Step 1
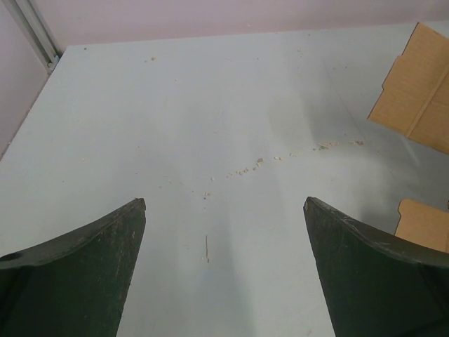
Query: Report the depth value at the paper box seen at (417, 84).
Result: 235 mm
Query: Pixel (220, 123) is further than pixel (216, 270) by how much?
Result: 110 mm
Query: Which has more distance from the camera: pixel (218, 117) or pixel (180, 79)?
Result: pixel (180, 79)
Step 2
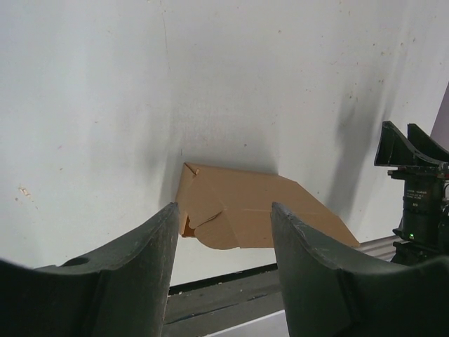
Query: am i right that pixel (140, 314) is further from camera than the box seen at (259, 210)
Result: no
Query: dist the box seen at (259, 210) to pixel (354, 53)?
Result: 359 mm
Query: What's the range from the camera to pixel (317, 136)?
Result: 505 mm
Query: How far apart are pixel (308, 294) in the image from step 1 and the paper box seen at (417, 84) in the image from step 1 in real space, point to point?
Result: 202 mm
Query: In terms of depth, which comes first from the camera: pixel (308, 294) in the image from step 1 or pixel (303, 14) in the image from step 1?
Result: pixel (308, 294) in the image from step 1
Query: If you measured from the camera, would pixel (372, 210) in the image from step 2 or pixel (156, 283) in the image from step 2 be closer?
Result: pixel (156, 283) in the image from step 2
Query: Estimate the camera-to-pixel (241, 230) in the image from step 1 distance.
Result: 252 mm
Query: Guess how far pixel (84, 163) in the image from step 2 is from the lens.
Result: 340 mm
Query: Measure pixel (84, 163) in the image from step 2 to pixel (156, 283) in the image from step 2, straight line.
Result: 286 mm
